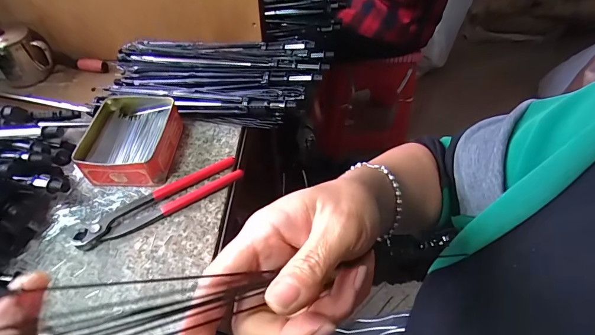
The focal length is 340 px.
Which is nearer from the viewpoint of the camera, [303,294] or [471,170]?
[303,294]

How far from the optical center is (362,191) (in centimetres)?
19.9

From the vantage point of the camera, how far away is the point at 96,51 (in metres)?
0.620

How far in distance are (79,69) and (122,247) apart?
1.387 ft

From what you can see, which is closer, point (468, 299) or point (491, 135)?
point (468, 299)

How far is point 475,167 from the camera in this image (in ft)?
0.966

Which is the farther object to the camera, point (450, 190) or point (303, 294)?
point (450, 190)

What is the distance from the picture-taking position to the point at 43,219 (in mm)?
398

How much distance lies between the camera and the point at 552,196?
231 mm

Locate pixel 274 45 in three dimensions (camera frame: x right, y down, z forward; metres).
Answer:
(-0.037, -0.195, 0.539)

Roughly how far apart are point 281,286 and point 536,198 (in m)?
0.202

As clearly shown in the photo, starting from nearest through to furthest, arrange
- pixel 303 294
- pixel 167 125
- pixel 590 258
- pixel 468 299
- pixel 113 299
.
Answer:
pixel 303 294 < pixel 590 258 < pixel 468 299 < pixel 113 299 < pixel 167 125

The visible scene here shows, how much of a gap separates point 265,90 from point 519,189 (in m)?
0.339

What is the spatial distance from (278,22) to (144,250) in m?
0.441

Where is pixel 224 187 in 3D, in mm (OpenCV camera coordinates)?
(-92, 26, 421)

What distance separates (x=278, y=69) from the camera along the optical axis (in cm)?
49.5

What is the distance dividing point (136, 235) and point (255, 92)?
0.798 ft

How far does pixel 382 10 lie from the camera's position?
907 mm

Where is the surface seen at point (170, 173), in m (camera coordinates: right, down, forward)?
(-0.167, 0.008, 0.438)

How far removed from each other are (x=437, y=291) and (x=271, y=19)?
50.8 centimetres

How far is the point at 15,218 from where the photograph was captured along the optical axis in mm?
349

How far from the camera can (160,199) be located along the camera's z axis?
1.344ft

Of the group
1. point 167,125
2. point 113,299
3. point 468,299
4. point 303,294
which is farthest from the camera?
point 167,125
